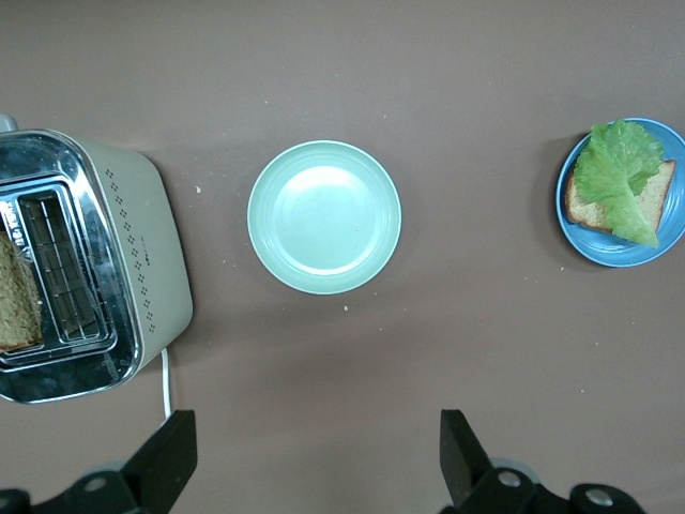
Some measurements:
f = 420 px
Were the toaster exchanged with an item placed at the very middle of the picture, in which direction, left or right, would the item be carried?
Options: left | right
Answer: left
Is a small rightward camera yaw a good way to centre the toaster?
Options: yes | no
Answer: no
